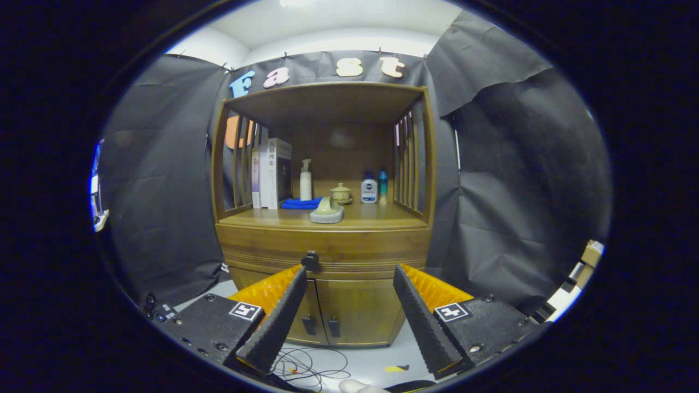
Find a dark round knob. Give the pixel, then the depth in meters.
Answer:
(311,260), 0.333 meters

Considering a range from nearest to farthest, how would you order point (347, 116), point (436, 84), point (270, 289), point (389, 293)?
point (270, 289)
point (389, 293)
point (347, 116)
point (436, 84)

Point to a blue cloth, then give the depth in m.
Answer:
(301,203), 0.571 m

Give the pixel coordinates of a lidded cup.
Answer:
[342,193]

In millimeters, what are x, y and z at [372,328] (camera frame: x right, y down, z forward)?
(60, 495, 421)

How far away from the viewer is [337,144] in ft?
2.238

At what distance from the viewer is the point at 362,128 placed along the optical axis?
0.674 m

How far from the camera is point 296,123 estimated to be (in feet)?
2.029

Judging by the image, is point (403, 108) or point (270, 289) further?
point (403, 108)

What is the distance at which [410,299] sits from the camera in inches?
3.64

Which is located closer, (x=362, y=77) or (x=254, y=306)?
(x=254, y=306)

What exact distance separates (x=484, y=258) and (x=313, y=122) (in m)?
1.044

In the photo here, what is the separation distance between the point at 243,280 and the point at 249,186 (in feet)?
1.182

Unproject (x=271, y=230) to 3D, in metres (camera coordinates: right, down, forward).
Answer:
(-0.188, 0.081, 0.359)

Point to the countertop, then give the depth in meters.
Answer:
[377, 220], 0.434 meters

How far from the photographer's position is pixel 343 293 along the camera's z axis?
386 millimetres

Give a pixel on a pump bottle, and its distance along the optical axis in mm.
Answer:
(306, 180), 654 mm

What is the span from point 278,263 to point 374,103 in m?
0.563

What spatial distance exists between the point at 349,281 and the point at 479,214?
2.509 feet

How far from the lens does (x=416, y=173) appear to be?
45.0 cm

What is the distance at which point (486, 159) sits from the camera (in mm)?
683

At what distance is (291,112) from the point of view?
48.6cm
